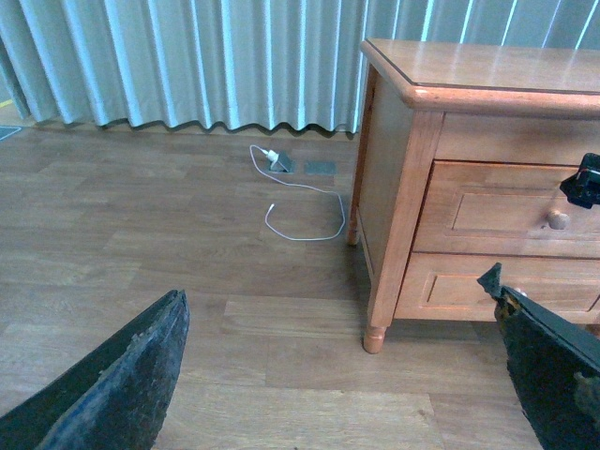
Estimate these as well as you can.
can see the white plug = yes
